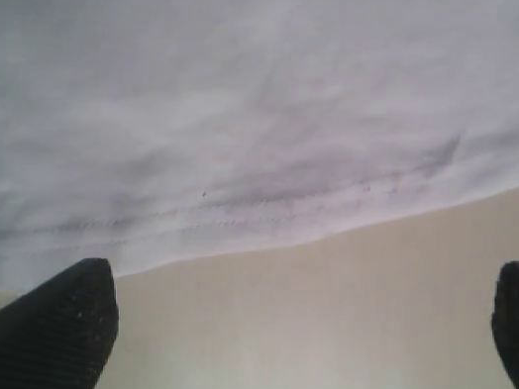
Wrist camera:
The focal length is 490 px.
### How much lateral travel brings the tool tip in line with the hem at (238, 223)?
Left: 0.025 m.

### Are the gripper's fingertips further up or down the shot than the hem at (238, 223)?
Down.

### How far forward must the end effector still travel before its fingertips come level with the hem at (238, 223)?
Approximately 0.070 m.

